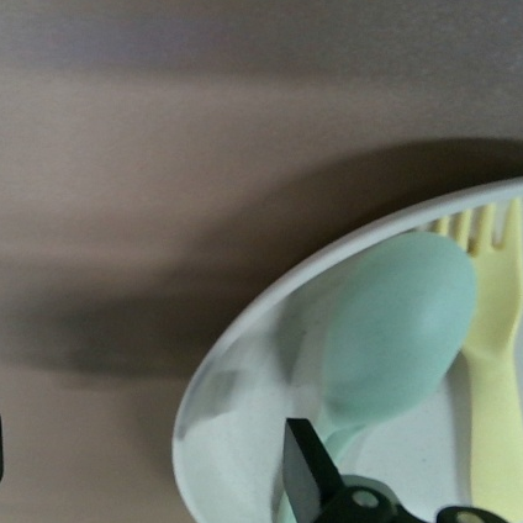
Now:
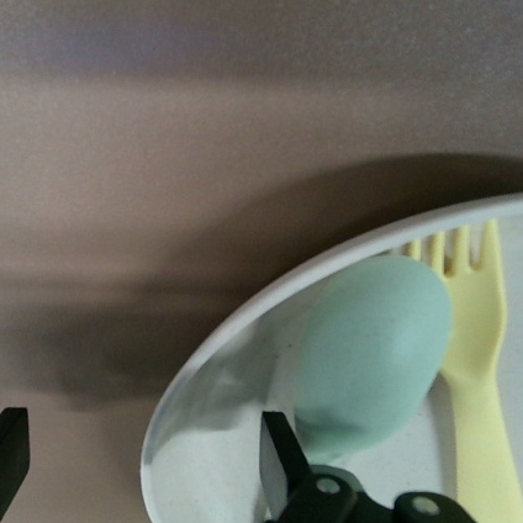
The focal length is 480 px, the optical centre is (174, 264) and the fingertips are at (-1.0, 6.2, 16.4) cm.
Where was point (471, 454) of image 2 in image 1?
[487, 431]
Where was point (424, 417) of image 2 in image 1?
[443, 394]
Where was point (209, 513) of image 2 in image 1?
[231, 486]
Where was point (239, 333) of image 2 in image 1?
[270, 310]
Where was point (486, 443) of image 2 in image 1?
[501, 421]
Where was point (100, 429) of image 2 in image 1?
[124, 405]
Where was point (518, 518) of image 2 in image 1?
out of view
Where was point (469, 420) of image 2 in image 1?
[486, 397]
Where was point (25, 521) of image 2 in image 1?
[41, 497]
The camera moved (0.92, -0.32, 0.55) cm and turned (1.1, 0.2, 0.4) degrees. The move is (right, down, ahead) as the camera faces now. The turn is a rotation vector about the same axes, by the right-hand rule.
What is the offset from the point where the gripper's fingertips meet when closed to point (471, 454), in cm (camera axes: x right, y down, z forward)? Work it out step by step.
In image 1: (487, 431)
Lens distortion: small
With the camera's turn undone = (487, 431) rotated by (-1.1, -0.2, -0.4) degrees = (488, 439)
Shift in x = 488 − 471 = 17 px
Pixels from centre = 488 − 174 = 314 px
Depth = (focal length × move right − pixels from centre × move ahead) ÷ shift = (480 × 0.92 − 314 × 0.55) ÷ 17 = (441.6 − 172.7) ÷ 17 = 268.9 ÷ 17 = 15.8 cm
Right of the camera = (x − centre x) × depth ÷ focal length = (471 − 174) × 15.8 ÷ 480 = 9.8 cm
Down from the camera = (y − centre y) × depth ÷ focal length = (454 − 264) × 15.8 ÷ 480 = 6.3 cm
From the fingertips = (right, down, depth) − fingertips = (9.8, 6.3, 15.8) − (-1.0, 6.2, 16.4) = (10.8, 0.1, -0.6) cm
Between the fingers? no
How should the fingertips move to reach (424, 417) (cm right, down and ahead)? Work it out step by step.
In image 1: (443, 394)
Lens distortion: small
With the camera's turn undone = (443, 394) rotated by (-1.1, -0.2, -0.4) degrees = (443, 402)
Shift in x = 443 − 424 = 19 px
Pixels from centre = 443 − 174 = 269 px
Depth = (focal length × move right − pixels from centre × move ahead) ÷ shift = (480 × 0.92 − 269 × 0.55) ÷ 19 = (441.6 − 147.95) ÷ 19 = 293.65 ÷ 19 = 15.5 cm
Right of the camera = (x − centre x) × depth ÷ focal length = (424 − 174) × 15.5 ÷ 480 = 8.1 cm
Down from the camera = (y − centre y) × depth ÷ focal length = (417 − 264) × 15.5 ÷ 480 = 4.9 cm
From the fingertips = (right, down, depth) − fingertips = (8.1, 4.9, 15.5) − (-1.0, 6.2, 16.4) = (9.1, -1.3, -0.9) cm
Between the fingers? no
